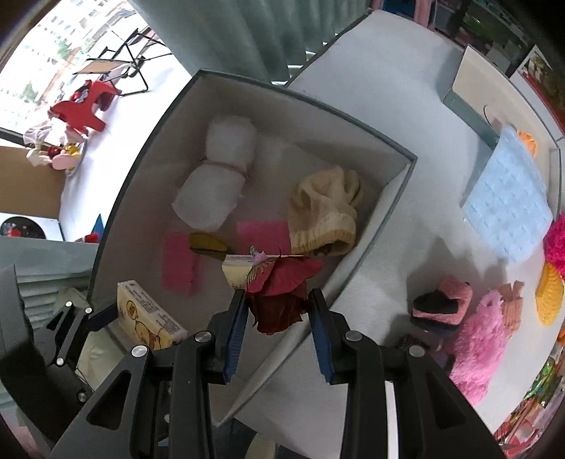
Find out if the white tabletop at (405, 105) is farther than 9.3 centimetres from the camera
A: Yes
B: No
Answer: A
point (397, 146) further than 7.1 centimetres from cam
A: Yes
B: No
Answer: A
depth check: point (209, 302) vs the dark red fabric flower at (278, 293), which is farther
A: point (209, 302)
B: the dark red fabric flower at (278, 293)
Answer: A
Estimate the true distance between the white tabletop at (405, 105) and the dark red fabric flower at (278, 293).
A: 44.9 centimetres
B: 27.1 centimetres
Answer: B
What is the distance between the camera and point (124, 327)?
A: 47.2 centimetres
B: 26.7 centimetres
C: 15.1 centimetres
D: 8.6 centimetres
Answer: C
